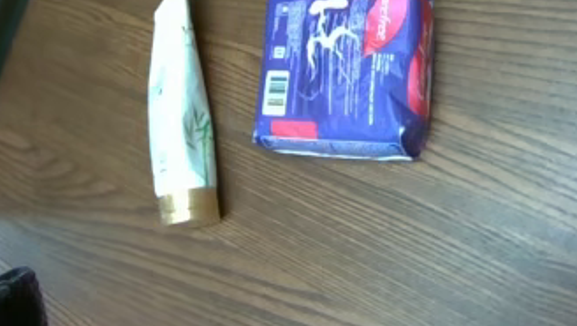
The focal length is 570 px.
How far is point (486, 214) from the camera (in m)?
0.393
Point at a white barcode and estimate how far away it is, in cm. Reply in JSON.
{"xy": [277, 83], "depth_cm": 42.2}
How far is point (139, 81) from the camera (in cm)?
55.7
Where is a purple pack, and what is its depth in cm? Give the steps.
Position in the image: (343, 104)
Endpoints: (263, 58), (430, 68)
Size in the image = √((430 - 263)² + (68 - 58)²) = 167 px
Actual size ≈ 12.4 cm
Distance = focal length · actual size / size in the image = 570 · 12.4 / 167 = 42.3 cm
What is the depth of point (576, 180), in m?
0.373
